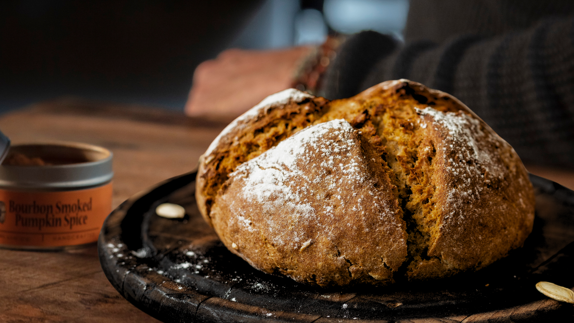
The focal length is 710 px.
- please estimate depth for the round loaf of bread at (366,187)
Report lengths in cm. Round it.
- 37 cm
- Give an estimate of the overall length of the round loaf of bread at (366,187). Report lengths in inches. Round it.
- 7 in
